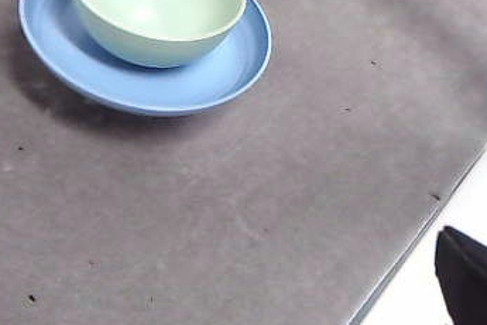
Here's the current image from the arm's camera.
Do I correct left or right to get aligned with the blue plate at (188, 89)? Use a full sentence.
Measured against the claw, the blue plate at (188, 89) lies left.
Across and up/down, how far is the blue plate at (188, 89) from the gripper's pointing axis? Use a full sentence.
To line the gripper up with the blue plate at (188, 89) in its own frame, it should move 11 mm left and 108 mm down.
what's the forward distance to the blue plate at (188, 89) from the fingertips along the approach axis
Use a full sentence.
Depth-wise, along the approach, the blue plate at (188, 89) lies in front of the fingers by 385 mm.
